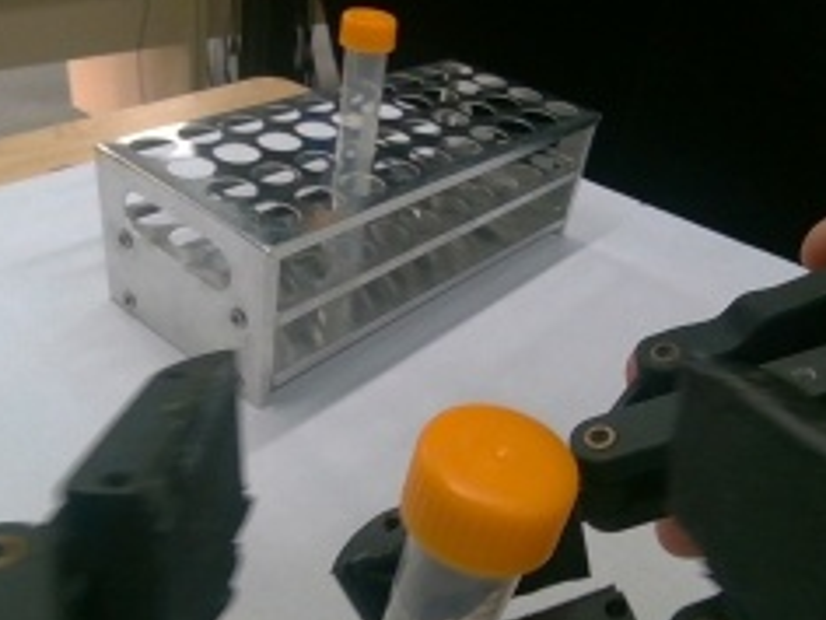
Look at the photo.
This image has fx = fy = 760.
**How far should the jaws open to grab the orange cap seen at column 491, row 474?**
1.7 cm

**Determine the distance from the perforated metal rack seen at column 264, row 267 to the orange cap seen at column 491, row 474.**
19.7 cm

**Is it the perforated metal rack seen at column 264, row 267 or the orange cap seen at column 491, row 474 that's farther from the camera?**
The perforated metal rack

